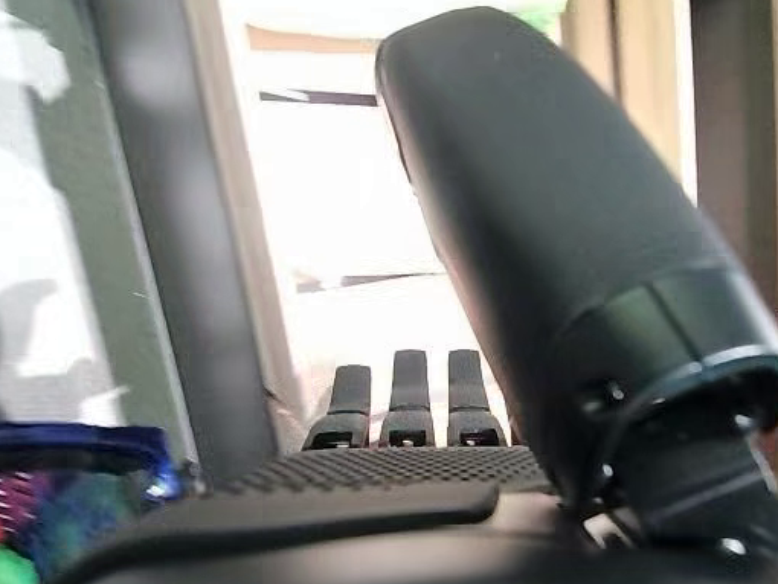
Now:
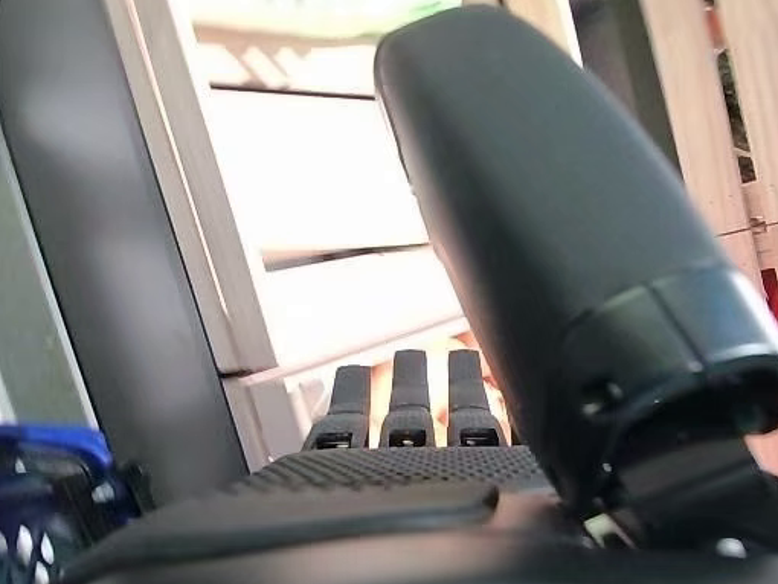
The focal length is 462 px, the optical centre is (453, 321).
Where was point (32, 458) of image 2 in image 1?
[102, 463]
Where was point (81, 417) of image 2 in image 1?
[165, 365]
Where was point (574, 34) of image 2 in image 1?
[689, 52]
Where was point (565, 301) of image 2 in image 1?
on the gripper
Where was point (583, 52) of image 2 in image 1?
[697, 70]
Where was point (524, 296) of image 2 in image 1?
on the gripper
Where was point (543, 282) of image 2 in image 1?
on the gripper
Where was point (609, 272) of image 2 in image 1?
on the gripper
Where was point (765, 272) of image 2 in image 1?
out of view
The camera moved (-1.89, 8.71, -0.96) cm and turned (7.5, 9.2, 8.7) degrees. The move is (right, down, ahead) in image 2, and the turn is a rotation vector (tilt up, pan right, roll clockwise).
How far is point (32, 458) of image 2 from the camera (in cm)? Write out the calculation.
In image 1: (102, 463)
Lens distortion: small
Without the rotation = (102, 463) rotated by (-7.5, -9.2, -8.7) degrees = (-24, 632)
Disparity in y = 632 - 458 = 174 px
Pixels from centre = 632 - 321 = 311 px
Depth = (focal length * move down - pixels from centre * move ahead) / disparity = (462 * 8.71 - 311 * (-0.96)) / 174 = (4024.02 - (-298.56)) / 174 = 4322.58 / 174 = 24.8 cm
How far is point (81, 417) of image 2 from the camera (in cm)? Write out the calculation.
In image 1: (165, 365)
Lens distortion: small
Without the rotation = (165, 365) rotated by (-7.5, -9.2, -8.7) degrees = (56, 494)
Disparity in y = 494 - 417 = 77 px
Pixels from centre = 494 - 321 = 173 px
Depth = (focal length * move down - pixels from centre * move ahead) / disparity = (462 * 8.71 - 173 * (-0.96)) / 77 = (4024.02 - (-166.08)) / 77 = 4190.1 / 77 = 54.4 cm
